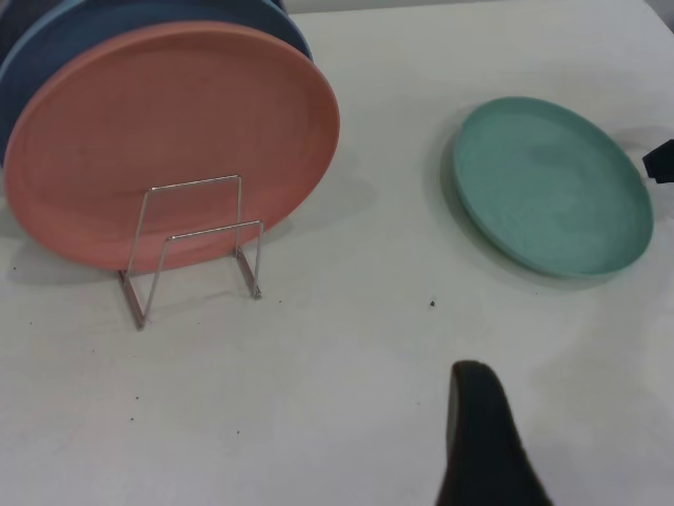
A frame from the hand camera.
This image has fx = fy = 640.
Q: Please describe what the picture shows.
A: The picture shows a green plate lying on a white surface, with a salmon-pink plate and a blue plate standing upright by a wire rack at the left.
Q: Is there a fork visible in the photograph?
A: No, there is no fork visible in the photograph.
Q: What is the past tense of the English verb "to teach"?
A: Taught
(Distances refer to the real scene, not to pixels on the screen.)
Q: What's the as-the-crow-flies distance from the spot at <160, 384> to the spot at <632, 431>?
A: 35.1 cm.
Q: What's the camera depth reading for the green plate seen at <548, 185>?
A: 60.6 cm.
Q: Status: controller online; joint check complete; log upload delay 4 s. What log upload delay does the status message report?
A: The reported log upload delay is 4 s.
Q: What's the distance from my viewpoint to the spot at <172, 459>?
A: 40.3 cm.
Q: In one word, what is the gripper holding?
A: Nothing
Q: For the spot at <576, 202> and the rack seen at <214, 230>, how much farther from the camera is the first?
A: 14.3 cm.
